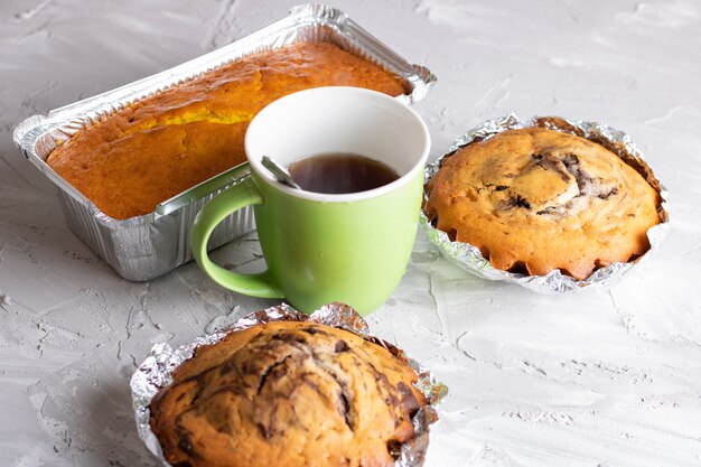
The muffin in foil wrapper located at (x=552, y=278) width?
12.0cm.
Could a parallel gripper set to 9cm close around the mug handle located at (x=206, y=229)? Yes or no?
Yes.
20cm wide hole, the green ceramic mug located at (x=317, y=221) pass or not
Yes or no?
Yes.
What's the real length of the chocolate chip muffin located at (x=543, y=202), longest dimension?
11.9cm.
